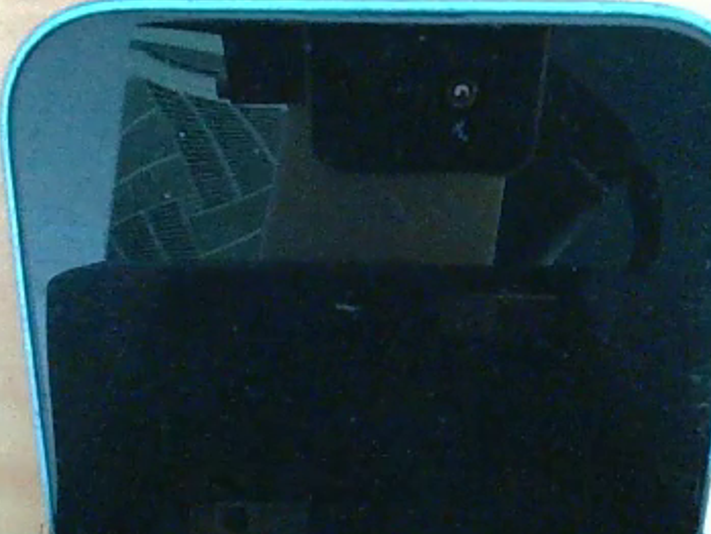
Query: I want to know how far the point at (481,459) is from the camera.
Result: Around 3.3 inches.
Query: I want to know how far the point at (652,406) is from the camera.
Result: Around 3.3 inches.
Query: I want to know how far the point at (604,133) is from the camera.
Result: Around 3.0 inches.
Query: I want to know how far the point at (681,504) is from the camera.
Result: Around 3.4 inches.
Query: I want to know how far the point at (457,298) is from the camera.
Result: Around 3.2 inches.
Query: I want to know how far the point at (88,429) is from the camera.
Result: Around 3.3 inches.
